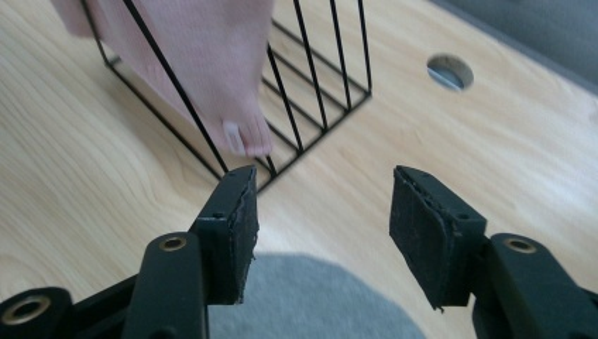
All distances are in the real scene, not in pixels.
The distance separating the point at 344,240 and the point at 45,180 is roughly 22.7 cm.
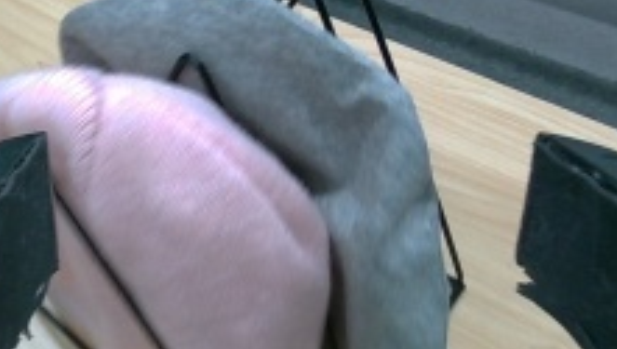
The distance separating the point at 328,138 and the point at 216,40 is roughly 4.9 cm.
